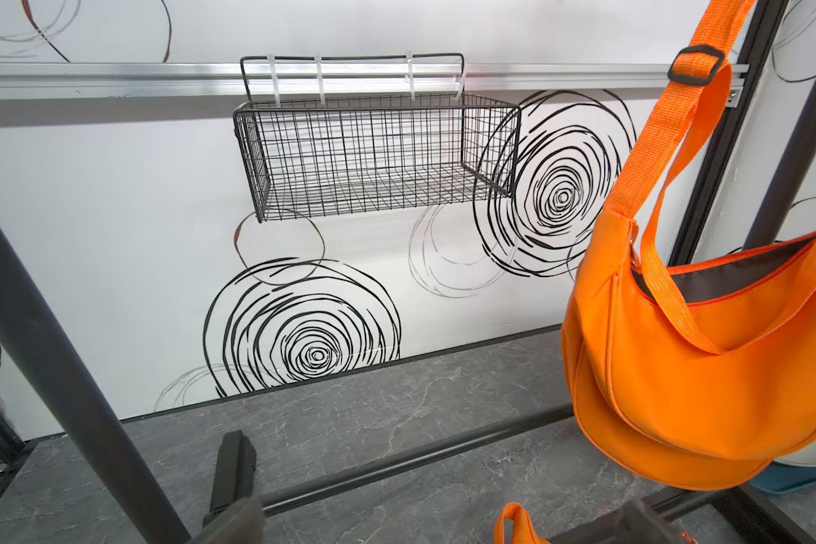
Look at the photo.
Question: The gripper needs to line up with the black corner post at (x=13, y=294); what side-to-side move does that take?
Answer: 0.203 meters to the left

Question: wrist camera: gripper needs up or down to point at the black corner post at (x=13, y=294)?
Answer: Up

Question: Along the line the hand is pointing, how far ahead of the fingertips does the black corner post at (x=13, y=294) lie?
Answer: 0.095 meters

